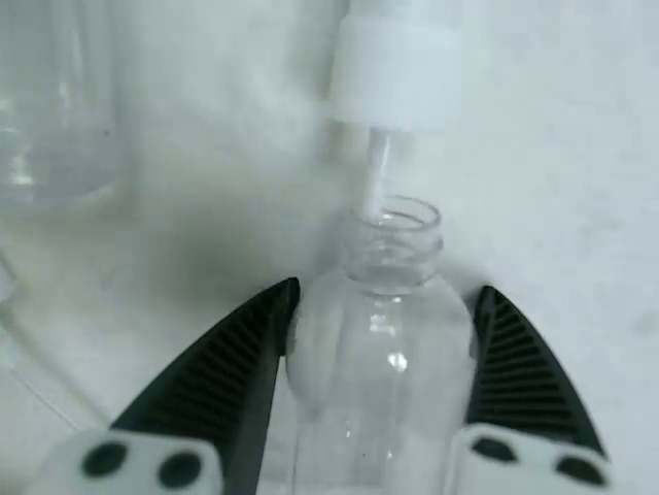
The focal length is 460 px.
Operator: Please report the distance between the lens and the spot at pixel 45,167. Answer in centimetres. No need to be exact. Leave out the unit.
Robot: 13
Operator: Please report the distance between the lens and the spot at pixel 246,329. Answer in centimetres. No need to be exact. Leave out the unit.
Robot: 11
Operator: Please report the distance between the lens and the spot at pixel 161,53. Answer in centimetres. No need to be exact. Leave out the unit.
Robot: 11
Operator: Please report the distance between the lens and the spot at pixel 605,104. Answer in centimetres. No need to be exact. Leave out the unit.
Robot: 11
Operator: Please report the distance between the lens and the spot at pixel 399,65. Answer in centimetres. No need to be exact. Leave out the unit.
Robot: 11
